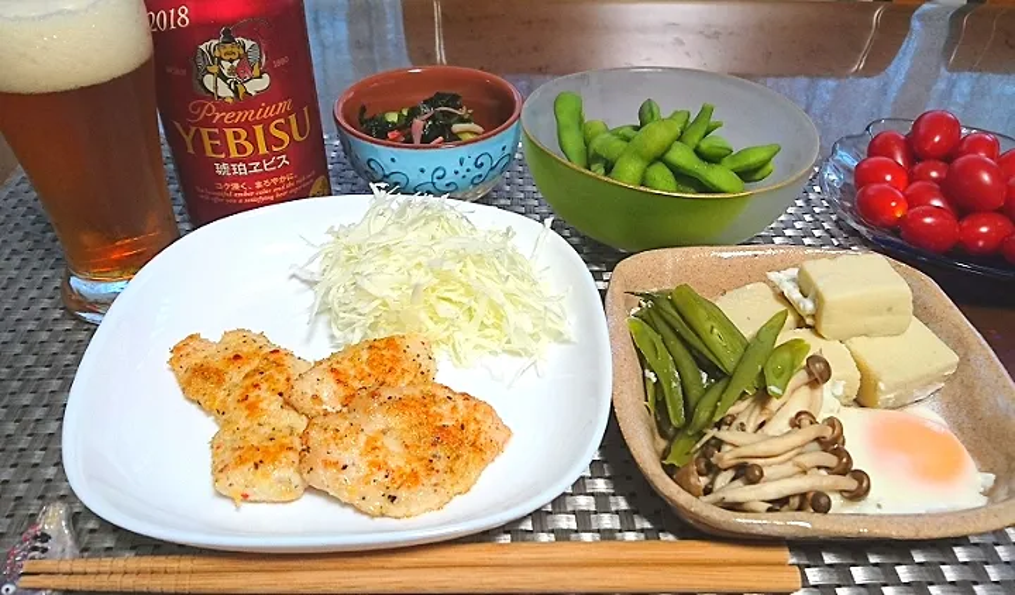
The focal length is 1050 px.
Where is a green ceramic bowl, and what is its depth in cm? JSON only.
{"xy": [651, 206], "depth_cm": 42.6}
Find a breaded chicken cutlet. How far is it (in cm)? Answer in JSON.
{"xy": [402, 447], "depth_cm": 34.9}
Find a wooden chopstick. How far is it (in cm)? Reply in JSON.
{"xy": [446, 557], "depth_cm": 33.0}
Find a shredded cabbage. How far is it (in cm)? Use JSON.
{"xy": [433, 281], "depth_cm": 42.5}
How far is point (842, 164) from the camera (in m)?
0.530
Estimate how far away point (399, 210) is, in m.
0.443
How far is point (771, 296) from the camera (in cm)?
41.3
